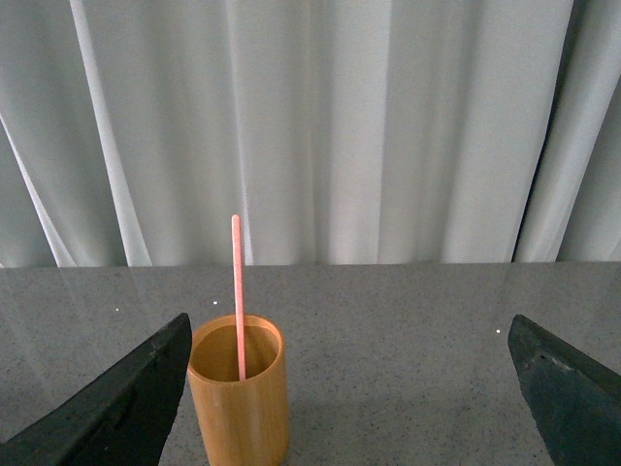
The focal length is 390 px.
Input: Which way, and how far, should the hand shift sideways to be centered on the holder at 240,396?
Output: 6.1 cm left.
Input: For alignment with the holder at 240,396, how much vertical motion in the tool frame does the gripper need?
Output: 17.4 cm down.
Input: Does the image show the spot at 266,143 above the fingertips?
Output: Yes.
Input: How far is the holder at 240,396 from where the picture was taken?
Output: Roughly 28.4 cm.
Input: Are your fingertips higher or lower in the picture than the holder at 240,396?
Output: Higher.
